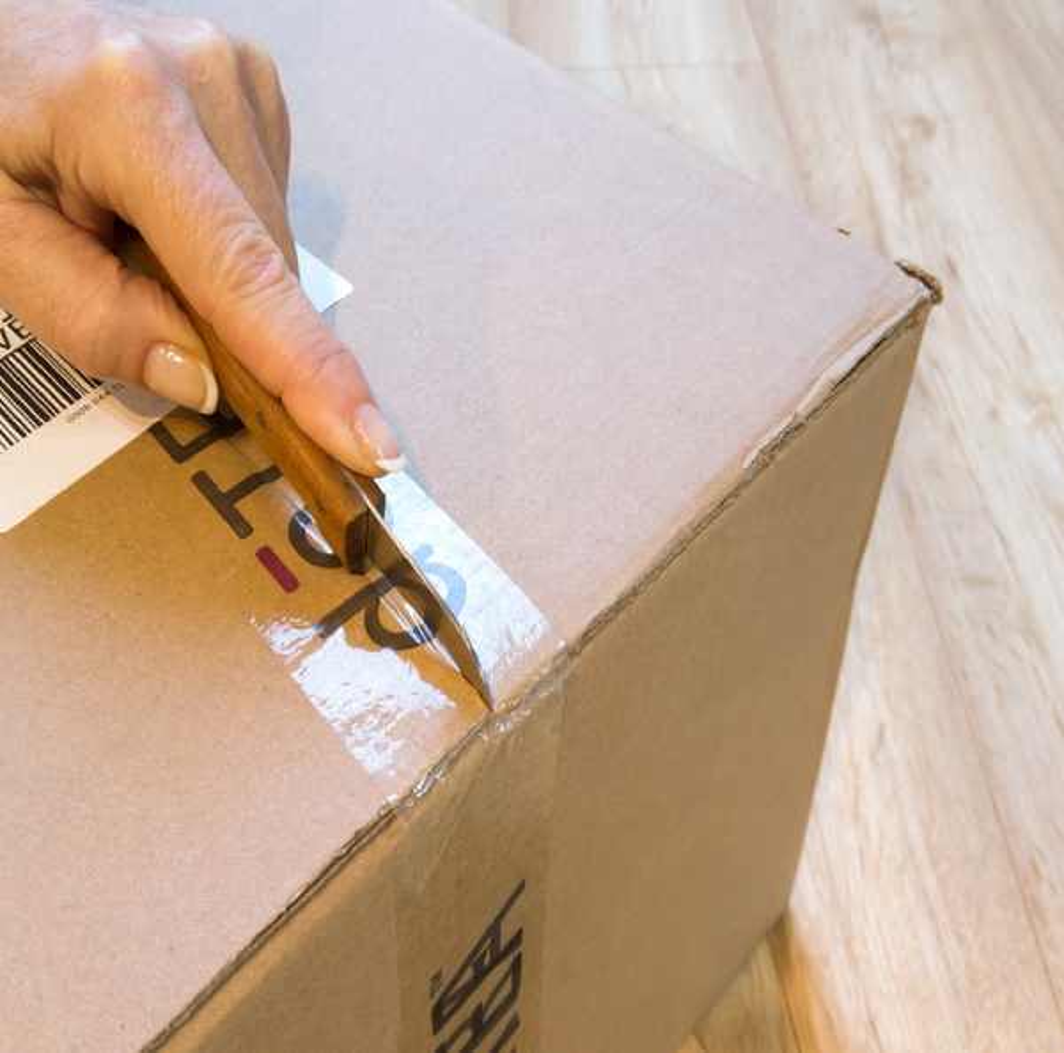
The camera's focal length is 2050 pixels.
- sensor-to-wooden-handled knife at [321, 481] distance: 0.432 m
- sensor-to-surface at [524, 367] distance: 0.481 m
- sensor-to-surface at [575, 601] distance: 0.447 m
- sensor-to-surface at [736, 502] distance: 0.473 m
- sensor-to-surface at [747, 461] distance: 0.473 m
- distance the wooden-handled knife at [321, 481] to the surface at [575, 601]: 0.061 m
- dist the surface at [524, 367] to the surface at [747, 461]: 0.057 m
